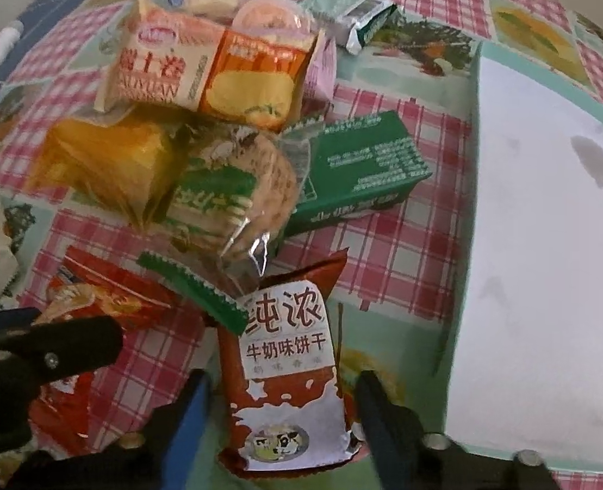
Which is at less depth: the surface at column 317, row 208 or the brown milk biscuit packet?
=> brown milk biscuit packet
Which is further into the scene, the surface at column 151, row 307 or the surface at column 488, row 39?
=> surface at column 488, row 39
